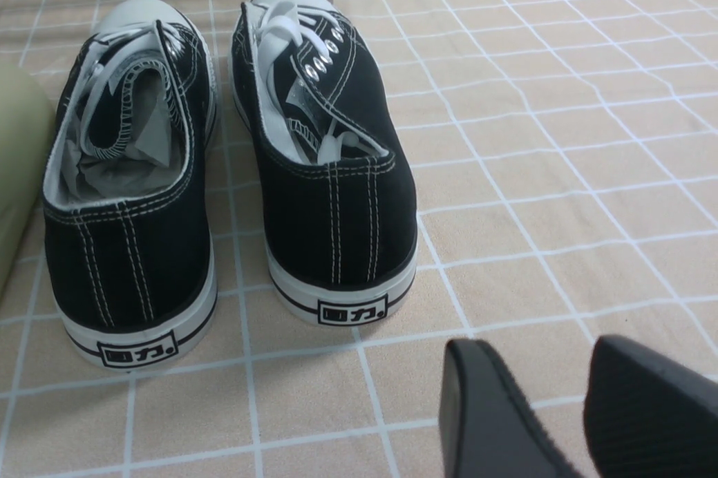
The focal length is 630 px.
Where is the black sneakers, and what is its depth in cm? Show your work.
Position in the image: (130, 208)
Edges: (43, 185), (204, 183)
Span in pixels = √((204 - 43)² + (185 - 183)²) = 161 px
True span ≈ 6.2 cm
Distance from the camera = focal length · true span / span in pixels = 630 · 6.2 / 161 = 24.3 cm
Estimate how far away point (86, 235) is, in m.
0.225
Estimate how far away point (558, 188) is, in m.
0.328
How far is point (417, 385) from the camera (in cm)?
24.9
